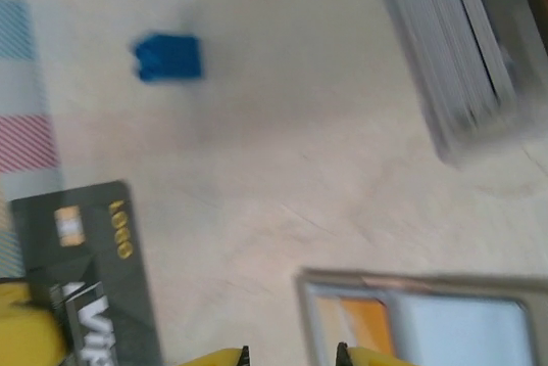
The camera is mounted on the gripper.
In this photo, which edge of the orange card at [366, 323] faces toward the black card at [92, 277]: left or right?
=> Left.
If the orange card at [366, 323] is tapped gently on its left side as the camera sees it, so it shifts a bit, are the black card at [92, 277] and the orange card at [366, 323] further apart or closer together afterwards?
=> Further apart.
